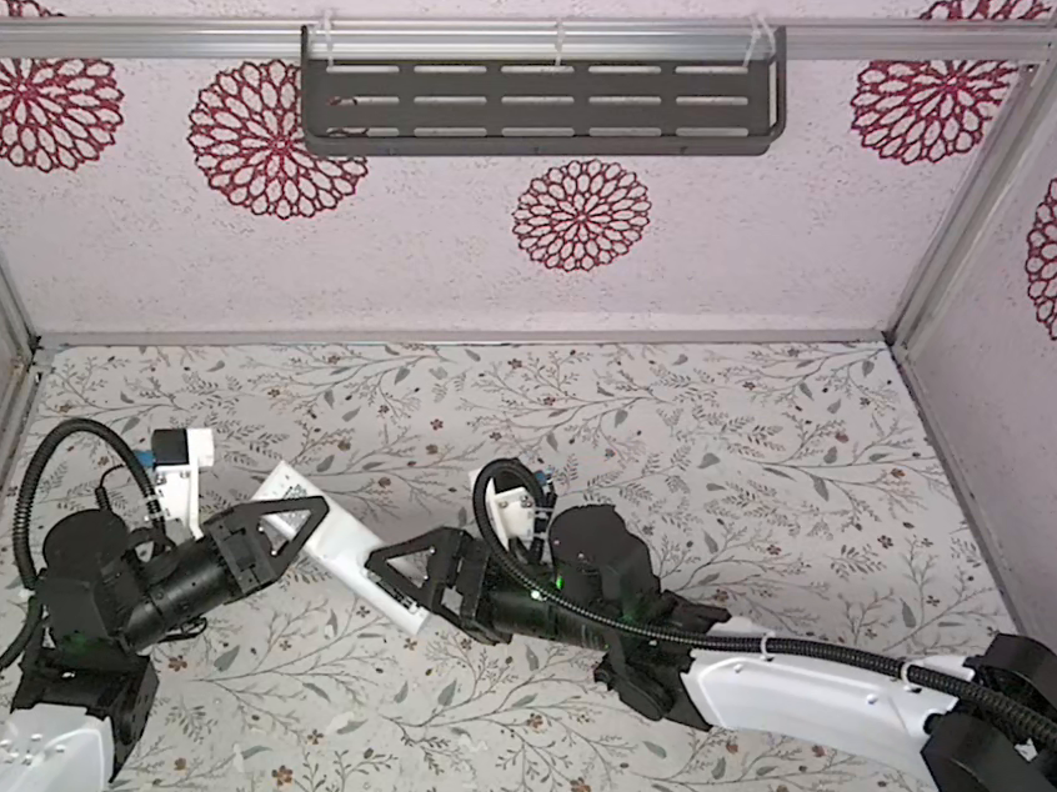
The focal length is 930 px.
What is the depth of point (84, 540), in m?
0.627
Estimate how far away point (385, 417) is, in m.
1.151
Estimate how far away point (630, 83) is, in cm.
94.9
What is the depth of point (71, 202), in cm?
111.0
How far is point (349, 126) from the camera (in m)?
1.042
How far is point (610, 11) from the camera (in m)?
0.946
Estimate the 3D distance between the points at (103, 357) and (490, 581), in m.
0.714
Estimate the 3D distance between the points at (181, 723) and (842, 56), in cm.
96.4
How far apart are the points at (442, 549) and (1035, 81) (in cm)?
81.4
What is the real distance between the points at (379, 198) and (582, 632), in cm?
62.8
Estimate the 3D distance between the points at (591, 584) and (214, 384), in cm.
67.7
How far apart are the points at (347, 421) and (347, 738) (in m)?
0.398
